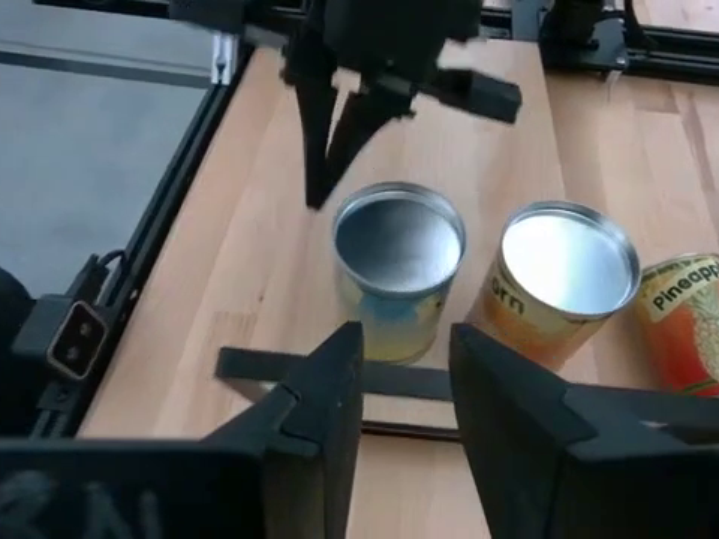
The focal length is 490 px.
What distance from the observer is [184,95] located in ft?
5.947

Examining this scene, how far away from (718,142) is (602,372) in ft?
1.013

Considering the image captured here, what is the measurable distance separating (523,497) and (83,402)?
0.339 meters

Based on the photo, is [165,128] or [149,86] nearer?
[165,128]

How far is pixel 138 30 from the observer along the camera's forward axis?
79.75 inches

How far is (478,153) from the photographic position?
16.02 inches

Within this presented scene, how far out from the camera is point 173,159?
450 mm

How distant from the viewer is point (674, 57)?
53.8cm

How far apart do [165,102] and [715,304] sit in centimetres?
186.6

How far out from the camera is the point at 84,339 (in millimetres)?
321

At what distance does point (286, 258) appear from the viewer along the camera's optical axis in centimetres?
39.9

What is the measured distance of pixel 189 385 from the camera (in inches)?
13.38

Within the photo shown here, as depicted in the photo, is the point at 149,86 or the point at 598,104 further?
the point at 149,86

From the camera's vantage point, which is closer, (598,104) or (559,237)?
(559,237)

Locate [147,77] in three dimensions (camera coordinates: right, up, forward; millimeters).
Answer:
(-816, 741, 1850)

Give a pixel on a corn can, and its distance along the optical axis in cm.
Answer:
(563,277), 23.0 cm

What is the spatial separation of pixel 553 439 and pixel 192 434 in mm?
306

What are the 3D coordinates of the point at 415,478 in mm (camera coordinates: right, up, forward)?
(36, -134, 311)
